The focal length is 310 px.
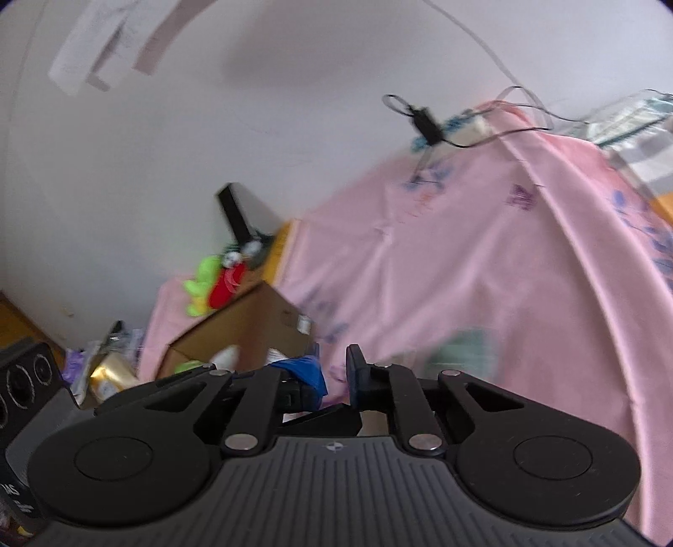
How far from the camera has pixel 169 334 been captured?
88.1cm

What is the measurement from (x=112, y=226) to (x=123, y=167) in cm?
26.7

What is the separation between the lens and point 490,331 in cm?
27.1

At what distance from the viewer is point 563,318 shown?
0.727ft

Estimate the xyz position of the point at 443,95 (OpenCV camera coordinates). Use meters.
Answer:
(0.225, -0.375, 0.557)

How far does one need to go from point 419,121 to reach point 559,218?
0.312 meters

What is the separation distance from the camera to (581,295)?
0.219 meters

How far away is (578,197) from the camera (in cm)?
27.4

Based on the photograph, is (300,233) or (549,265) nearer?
(549,265)

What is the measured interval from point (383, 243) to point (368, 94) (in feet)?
1.123

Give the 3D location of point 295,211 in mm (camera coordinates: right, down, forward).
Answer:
(-109, -164, 808)

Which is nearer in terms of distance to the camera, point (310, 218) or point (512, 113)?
point (512, 113)

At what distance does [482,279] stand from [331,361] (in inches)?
8.48

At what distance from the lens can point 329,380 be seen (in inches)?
14.89

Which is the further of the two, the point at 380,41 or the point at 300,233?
the point at 300,233

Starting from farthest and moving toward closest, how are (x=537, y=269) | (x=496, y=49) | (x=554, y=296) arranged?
(x=496, y=49), (x=537, y=269), (x=554, y=296)

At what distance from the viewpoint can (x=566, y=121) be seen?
477mm

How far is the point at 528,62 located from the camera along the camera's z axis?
458 mm

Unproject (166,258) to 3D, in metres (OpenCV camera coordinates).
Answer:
(-0.592, -0.051, 0.968)

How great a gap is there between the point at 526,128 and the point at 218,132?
0.663 metres

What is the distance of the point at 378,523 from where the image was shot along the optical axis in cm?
3.7

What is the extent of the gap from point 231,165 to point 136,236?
19.13 inches

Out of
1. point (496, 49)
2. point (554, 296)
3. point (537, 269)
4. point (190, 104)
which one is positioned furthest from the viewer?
point (190, 104)
